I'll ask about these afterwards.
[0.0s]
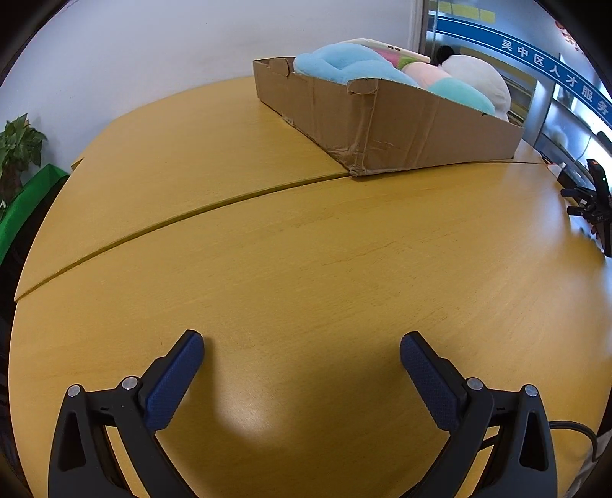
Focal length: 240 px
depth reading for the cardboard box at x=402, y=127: 6.1 in
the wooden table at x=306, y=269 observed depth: 5.7 in
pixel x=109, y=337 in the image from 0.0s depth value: 4.4 in
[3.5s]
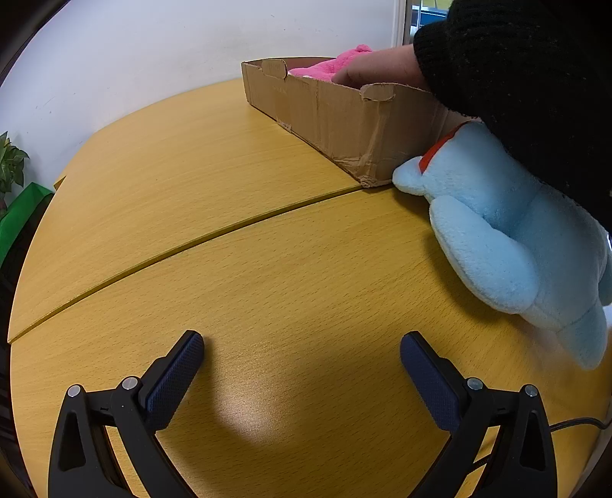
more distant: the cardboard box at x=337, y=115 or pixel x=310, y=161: Pixel x=310, y=161
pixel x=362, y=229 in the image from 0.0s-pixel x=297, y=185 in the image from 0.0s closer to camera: Pixel x=362, y=229 in the image from 0.0s
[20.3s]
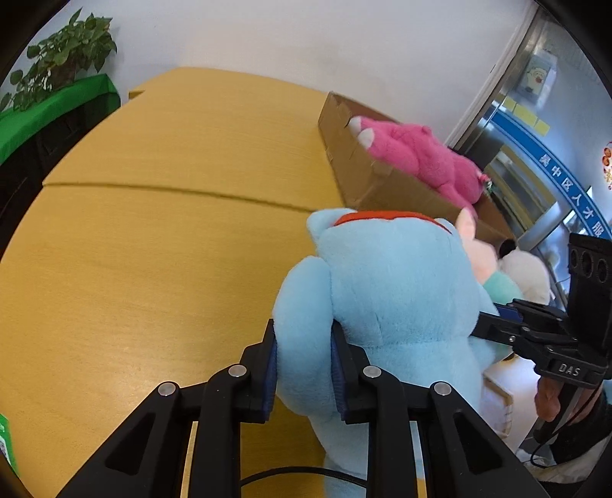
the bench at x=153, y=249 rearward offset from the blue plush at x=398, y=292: 2.8 in
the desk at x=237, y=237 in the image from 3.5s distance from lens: 6.2 in
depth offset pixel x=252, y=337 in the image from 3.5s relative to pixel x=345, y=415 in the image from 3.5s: 1.0 in
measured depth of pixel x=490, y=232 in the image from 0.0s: 6.6 in
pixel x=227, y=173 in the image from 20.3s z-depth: 10.2 in
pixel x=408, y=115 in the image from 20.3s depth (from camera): 33.4 in
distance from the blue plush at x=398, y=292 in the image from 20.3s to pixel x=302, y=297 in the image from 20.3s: 1.8 in
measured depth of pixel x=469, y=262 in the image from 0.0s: 5.8 in
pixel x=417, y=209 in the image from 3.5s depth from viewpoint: 7.0 in
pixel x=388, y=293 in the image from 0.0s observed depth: 5.2 in
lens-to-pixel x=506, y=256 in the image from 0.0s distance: 5.9 in
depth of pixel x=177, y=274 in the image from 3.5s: 5.5 in
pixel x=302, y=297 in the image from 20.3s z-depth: 4.2 in
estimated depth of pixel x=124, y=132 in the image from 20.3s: 9.8 in
